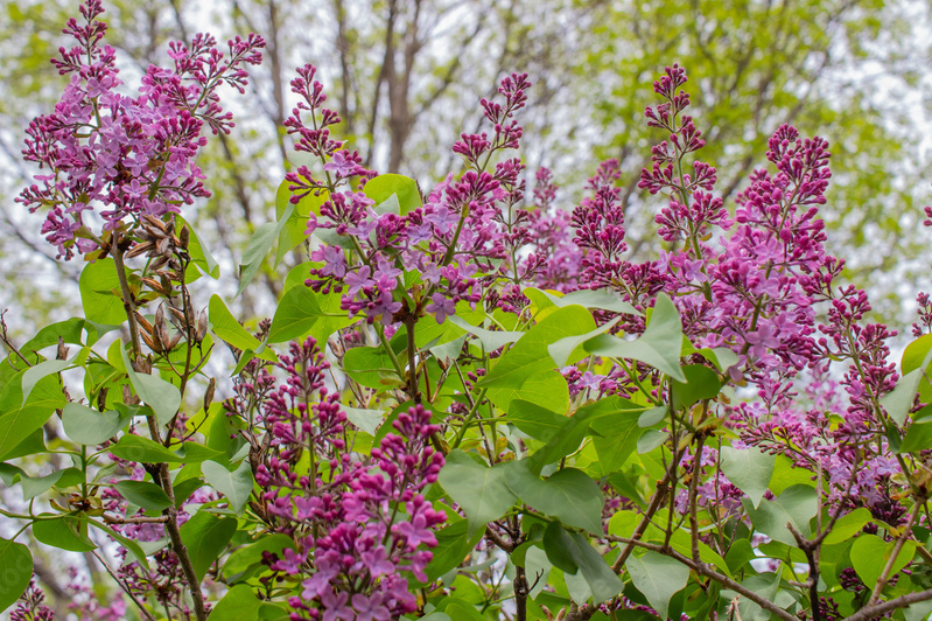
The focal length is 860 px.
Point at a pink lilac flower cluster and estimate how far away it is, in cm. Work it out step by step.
Position in the image: (434, 231)
Edges: (292, 196), (574, 252)
Size in the image = √((574 - 292)² + (252 - 196)²) = 288 px
Physical size ≈ 17.2 cm
Distance from the camera = focal length × physical size / size in the image = 860 × 17.2 / 288 = 51.4 cm
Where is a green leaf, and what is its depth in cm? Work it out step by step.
Position in the image: (636, 354)
Edges: (588, 340), (682, 372)
Size in the image = √((682 - 588)² + (372 - 340)²) = 99 px
Physical size ≈ 4.7 cm
Distance from the camera = focal length × physical size / size in the image = 860 × 4.7 / 99 = 40.8 cm
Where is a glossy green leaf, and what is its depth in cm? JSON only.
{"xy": [913, 376], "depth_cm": 45.9}
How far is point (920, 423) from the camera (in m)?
0.473
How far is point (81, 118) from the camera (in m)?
0.566
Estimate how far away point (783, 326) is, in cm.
46.7
